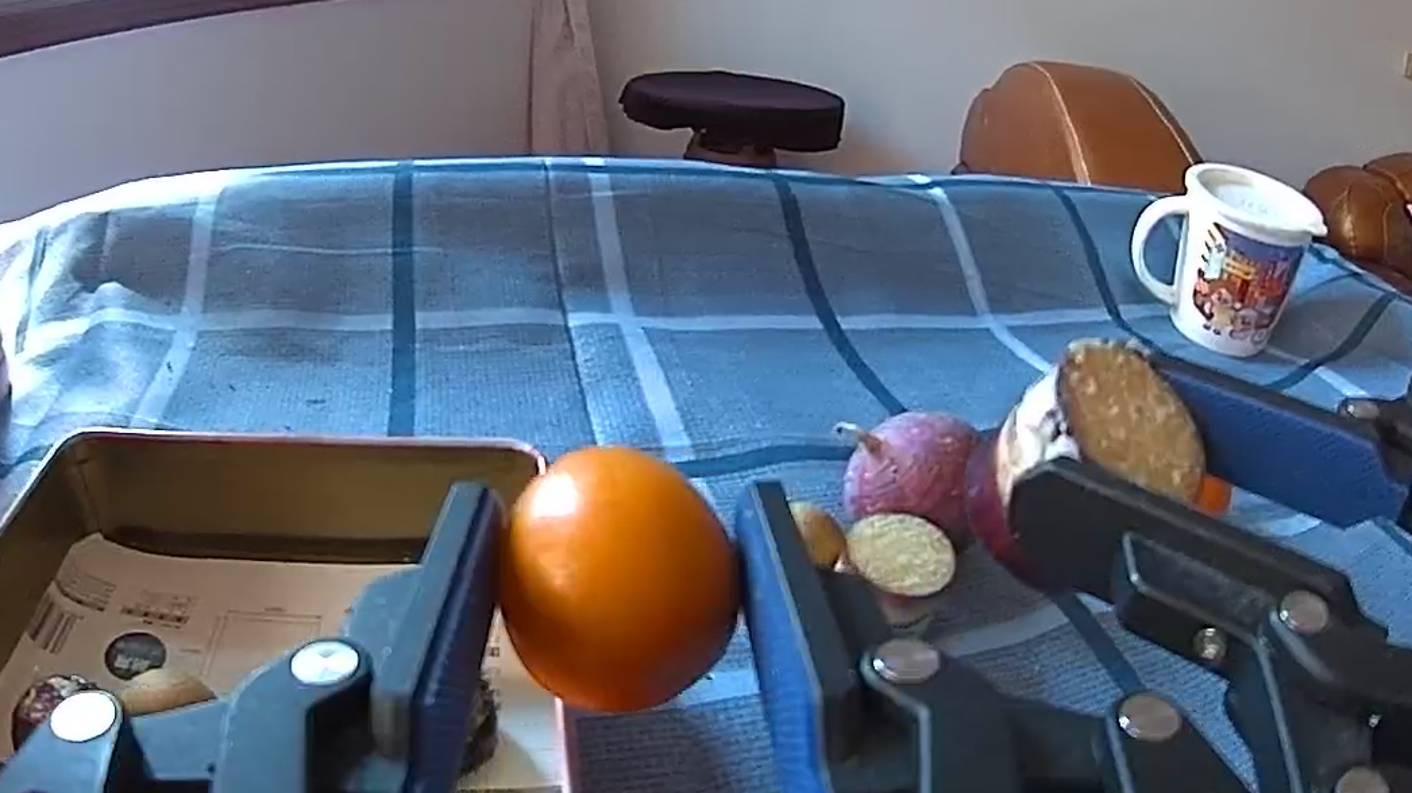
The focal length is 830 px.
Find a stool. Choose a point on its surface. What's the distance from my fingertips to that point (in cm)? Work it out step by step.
Where the fingertips would meet: at (614, 512), depth ≈ 13.1 cm
Stool: at (741, 119), depth ≈ 203.6 cm
Forward = object depth − fingertip depth = 203.6 − 13.1 = 190.5 cm
Right of the fingertips ≈ 31.7 cm
Down from the fingertips ≈ -48.4 cm
Straight-line distance = √(forward² + right² + down²) = √(190.5² + 31.7² + (-48.4)²) = 199.1 cm
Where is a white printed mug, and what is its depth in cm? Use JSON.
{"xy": [1243, 235], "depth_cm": 37.5}
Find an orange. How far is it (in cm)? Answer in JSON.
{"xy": [613, 569], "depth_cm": 10.1}
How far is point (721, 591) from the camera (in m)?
0.105
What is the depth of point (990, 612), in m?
0.227
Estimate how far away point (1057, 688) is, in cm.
19.6
